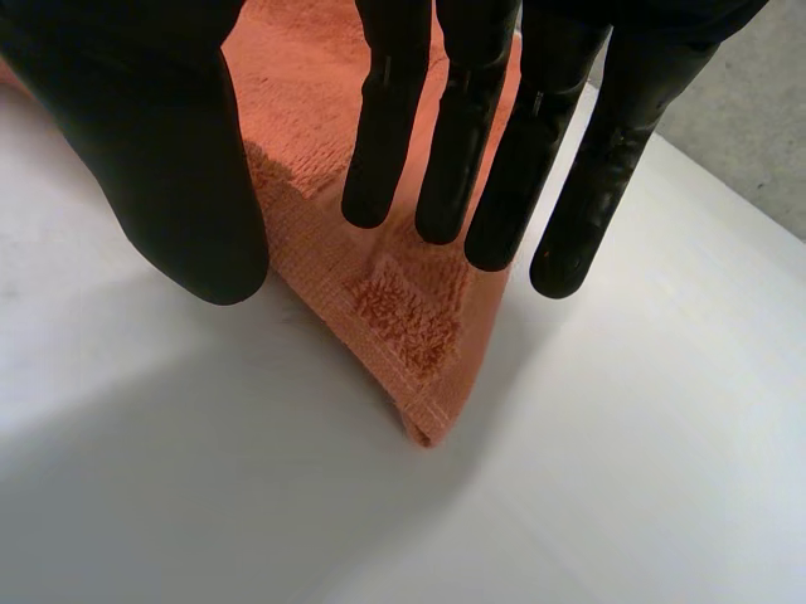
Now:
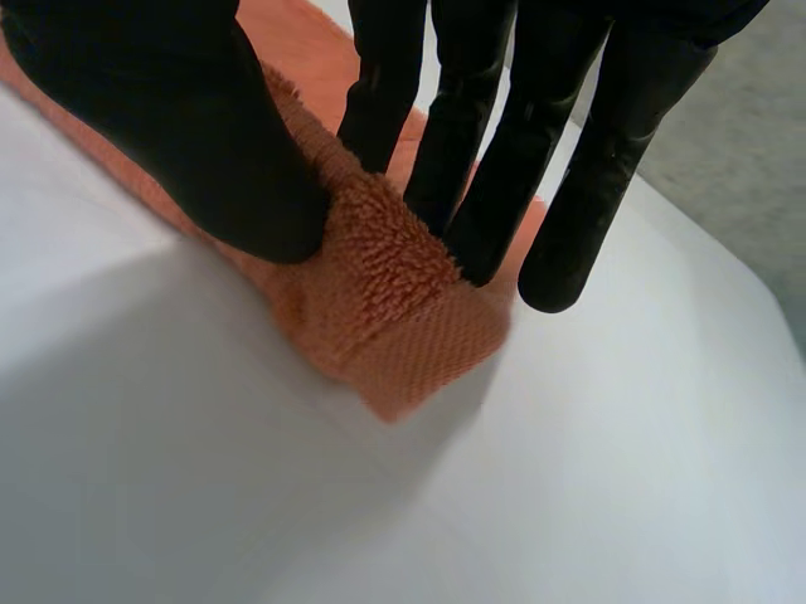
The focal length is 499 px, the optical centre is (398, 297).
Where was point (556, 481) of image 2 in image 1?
out of view
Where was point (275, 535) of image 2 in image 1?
out of view
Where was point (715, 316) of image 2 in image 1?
out of view
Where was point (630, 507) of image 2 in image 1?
out of view
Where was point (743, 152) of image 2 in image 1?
out of view
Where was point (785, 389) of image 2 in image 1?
out of view
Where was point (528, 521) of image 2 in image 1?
out of view
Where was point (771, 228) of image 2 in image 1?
out of view
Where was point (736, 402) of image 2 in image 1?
out of view
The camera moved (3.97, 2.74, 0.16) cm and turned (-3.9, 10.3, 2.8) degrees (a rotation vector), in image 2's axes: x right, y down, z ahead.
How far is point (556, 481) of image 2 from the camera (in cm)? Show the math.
Match in image 1: out of view, so can't triangulate
Estimated depth ~ 14.4 cm
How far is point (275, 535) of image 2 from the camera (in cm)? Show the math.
Match in image 1: out of view, so can't triangulate
Estimated depth ~ 9.7 cm
